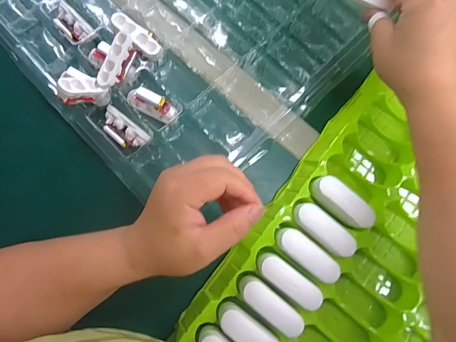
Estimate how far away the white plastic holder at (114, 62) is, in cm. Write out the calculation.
Edge pixels: (128, 34), (104, 87)
Real size: about 6.3 cm
Size in pixels = sqrt((128 - 104)^2 + (87 - 34)^2) = 58 px
Focal length: about 340 px
Depth = focal length * real size / size in pixels = 340 * 6.3 / 58 = 36.9 cm
